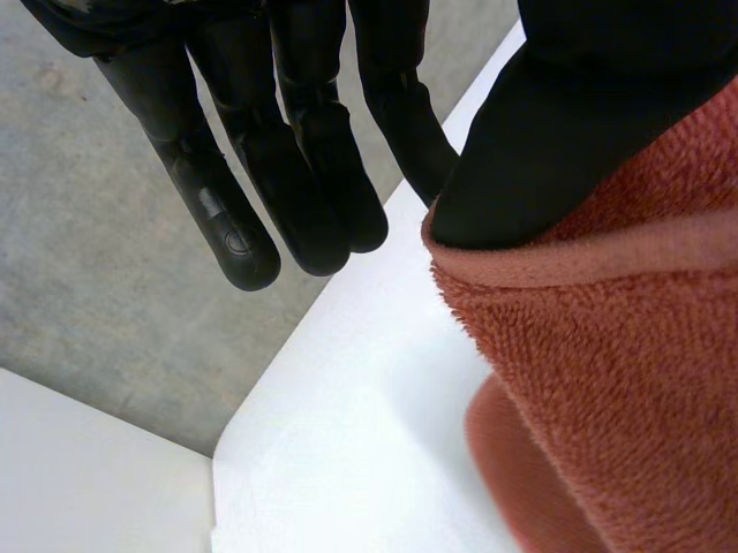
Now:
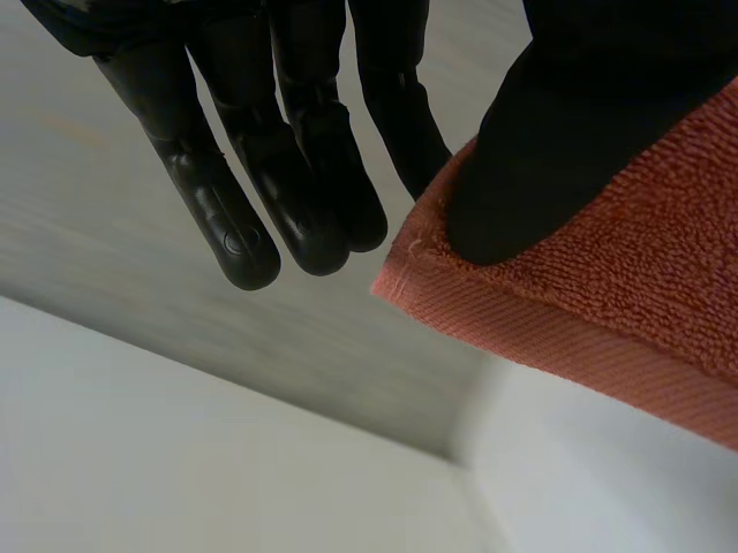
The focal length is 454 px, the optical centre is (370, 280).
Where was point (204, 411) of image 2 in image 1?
out of view
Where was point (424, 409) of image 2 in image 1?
[183, 401]
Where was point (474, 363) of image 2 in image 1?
[240, 363]
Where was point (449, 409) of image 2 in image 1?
[208, 403]
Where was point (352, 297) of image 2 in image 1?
[125, 281]
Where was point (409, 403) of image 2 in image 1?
[169, 393]
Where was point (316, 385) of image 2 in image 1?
[68, 363]
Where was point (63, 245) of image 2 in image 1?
out of view
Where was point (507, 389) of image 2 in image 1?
[262, 391]
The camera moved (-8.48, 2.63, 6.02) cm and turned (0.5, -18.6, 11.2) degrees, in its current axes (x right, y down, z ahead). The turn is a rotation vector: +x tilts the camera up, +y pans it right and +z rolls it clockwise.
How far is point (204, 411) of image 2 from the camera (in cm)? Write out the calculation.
Match in image 1: out of view, so can't triangulate
Estimated depth: about 51.0 cm
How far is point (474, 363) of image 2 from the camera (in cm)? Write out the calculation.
Match in image 1: (240, 363)
Lens distortion: small
Corrected for the turn = (240, 363) rotated by (-0.5, 18.6, -11.2) degrees = (408, 373)
Disparity in x = 408 - 474 = -66 px
Pixels from centre = 408 - 370 = 38 px
Depth = (focal length * move right - pixels from centre * move ahead) / disparity = (454 * (-8.48) - 38 * 6.02) / (-66) = (-3849.92 - 228.76) / (-66) = -4078.68 / (-66) = 61.8 cm
